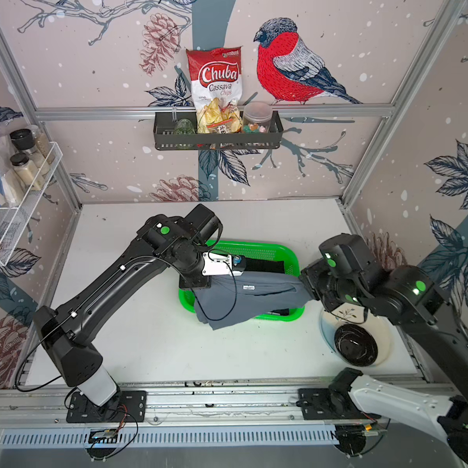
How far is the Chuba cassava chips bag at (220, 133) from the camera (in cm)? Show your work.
Actual span ~ 14.3 cm
Edge pixels: (198, 133), (242, 133)
Span in pixels = 242 - 198 = 44 px
Focal length ~ 280 px
Distance = focal length * actual span / span in pixels = 280 * 14.3 / 44 = 91.0 cm
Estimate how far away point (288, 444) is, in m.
0.701
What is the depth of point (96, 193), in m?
1.240
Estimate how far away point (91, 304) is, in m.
0.430
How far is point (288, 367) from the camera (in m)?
0.818
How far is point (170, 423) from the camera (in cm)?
72.5
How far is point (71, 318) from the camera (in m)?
0.421
